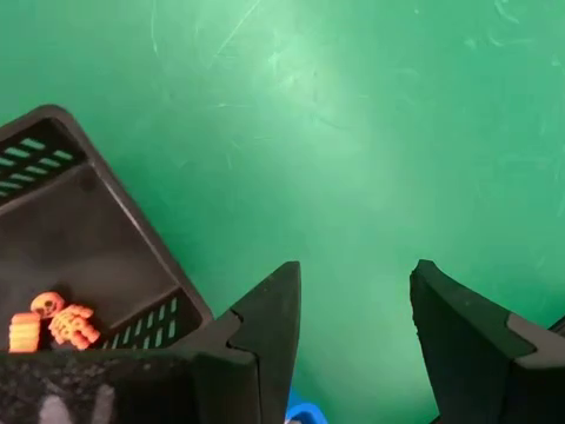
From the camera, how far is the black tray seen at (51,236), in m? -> 0.209 m
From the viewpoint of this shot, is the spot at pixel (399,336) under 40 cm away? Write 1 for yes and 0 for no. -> 1
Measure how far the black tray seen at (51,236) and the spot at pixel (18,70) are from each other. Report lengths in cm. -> 8.4 cm
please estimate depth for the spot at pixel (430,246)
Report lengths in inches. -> 9.5 in
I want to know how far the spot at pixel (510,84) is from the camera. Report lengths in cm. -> 23.6 cm
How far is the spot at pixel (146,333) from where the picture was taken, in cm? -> 19.8 cm
